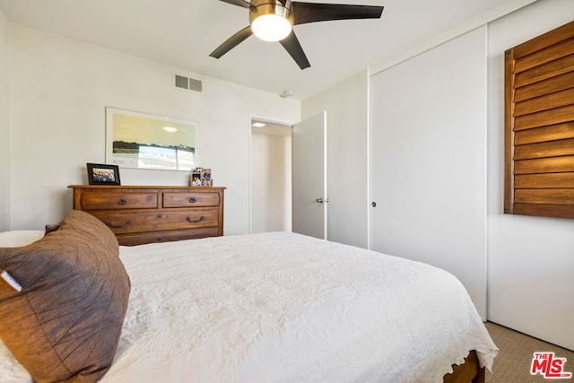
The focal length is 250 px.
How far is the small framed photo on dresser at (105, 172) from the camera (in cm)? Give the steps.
Endpoints: (87, 174), (119, 174)
Actual size ≈ 31.4 cm
Apparent size = 119 - 87 = 32 px
Depth = focal length × actual size / apparent size = 250 × 31.4 / 32 = 245.3 cm
